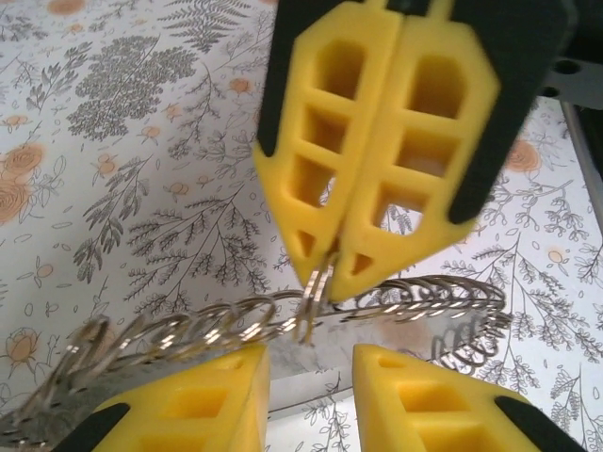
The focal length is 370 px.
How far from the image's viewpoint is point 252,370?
0.076 m

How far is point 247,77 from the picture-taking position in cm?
35.0

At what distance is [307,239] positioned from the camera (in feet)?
0.289

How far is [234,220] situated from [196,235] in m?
0.028

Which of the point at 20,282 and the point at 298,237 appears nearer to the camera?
the point at 298,237

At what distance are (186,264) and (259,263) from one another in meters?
0.048

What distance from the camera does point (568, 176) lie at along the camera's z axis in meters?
0.291

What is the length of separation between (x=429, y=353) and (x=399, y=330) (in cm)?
4.1

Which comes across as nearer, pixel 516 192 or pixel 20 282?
pixel 20 282

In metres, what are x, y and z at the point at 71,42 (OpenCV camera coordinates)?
(-0.241, -0.190, 0.375)

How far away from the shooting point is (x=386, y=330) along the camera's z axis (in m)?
0.118

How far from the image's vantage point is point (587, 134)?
316mm

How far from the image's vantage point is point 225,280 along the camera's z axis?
233mm

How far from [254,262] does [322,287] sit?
0.524ft

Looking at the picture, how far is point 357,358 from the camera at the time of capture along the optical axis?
8.6 centimetres

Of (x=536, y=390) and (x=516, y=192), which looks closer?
(x=536, y=390)

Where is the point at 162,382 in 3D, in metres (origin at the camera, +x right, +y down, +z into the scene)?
(-0.028, 0.031, 0.071)
